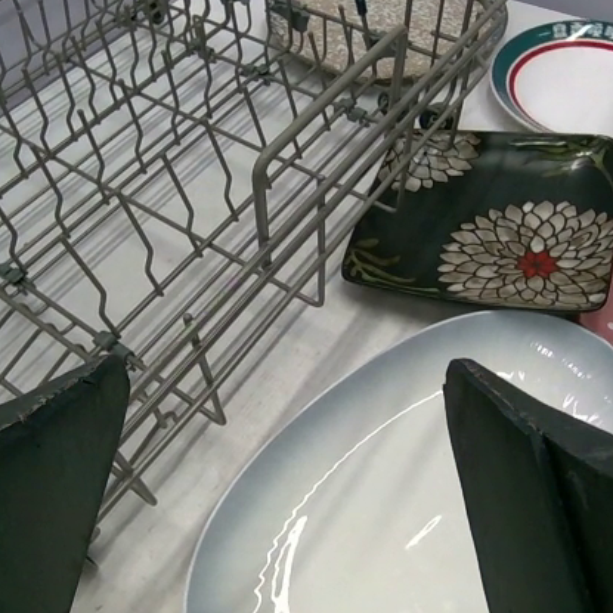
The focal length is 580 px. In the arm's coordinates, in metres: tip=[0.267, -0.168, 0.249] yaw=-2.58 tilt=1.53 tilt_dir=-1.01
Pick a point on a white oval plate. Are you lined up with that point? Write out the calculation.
White oval plate: pixel (336, 547)
Spot straight below the gripper: (315, 574)
Offset right in the image: about 0.013 m
Offset up in the image: about 0.015 m
Image right, in the arm's axes = (cos(yaw), sin(yaw)) = (cos(-2.58), sin(-2.58)) = (-0.846, -0.533)
Image up, in the arm's axes = (-sin(yaw), cos(yaw)) = (0.533, -0.846)
Move = offset right * image right + offset up * image up = 0.013 * (-0.846, -0.533) + 0.015 * (0.533, -0.846) = (-0.003, -0.020) m
Goal = tip + move = (0.267, -0.168) + (-0.003, -0.020) = (0.264, -0.188) m
Distance to move = sqrt((-0.003)^2 + (-0.020)^2) = 0.02022 m
Lined up (within 0.02 m)? 0.02022 >= 0.02, so no
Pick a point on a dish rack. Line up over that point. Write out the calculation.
Dish rack: pixel (112, 173)
Spot straight below the gripper: (315, 574)
Offset right in the image: about -0.186 m
Offset up in the image: about 0.341 m
Image right, in the arm's axes = (cos(yaw), sin(yaw)) = (cos(-2.58), sin(-2.58)) = (-0.846, -0.533)
Image up, in the arm's axes = (-sin(yaw), cos(yaw)) = (0.533, -0.846)
Move = offset right * image right + offset up * image up = -0.186 * (-0.846, -0.533) + 0.341 * (0.533, -0.846) = (0.339, -0.189) m
Goal = tip + move = (0.267, -0.168) + (0.339, -0.189) = (0.606, -0.357) m
Distance to move = sqrt(0.339^2 + (-0.189)^2) = 0.388 m
Lined up before the move (within 0.02 m)? 0.388 >= 0.02, so no
